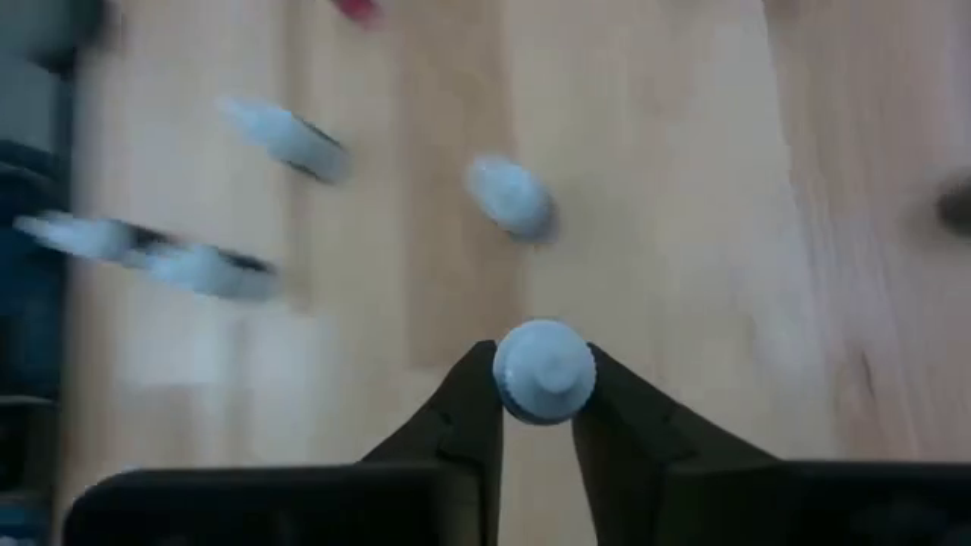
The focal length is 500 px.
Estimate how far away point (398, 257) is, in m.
0.193
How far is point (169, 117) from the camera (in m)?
0.248
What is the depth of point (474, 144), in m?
0.189
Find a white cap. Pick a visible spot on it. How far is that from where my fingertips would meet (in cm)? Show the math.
Where the fingertips would meet: at (535, 359), depth ≈ 10.9 cm
White cap: at (543, 366), depth ≈ 8.0 cm
Forward = object depth - fingertip depth = 8.0 - 10.9 = -2.9 cm
Right of the fingertips ≈ -0.1 cm
Down from the fingertips ≈ -0.4 cm
Straight-line distance = √(forward² + right² + down²) = √((-2.9)² + (-0.1)² + (-0.4)²) = 2.9 cm
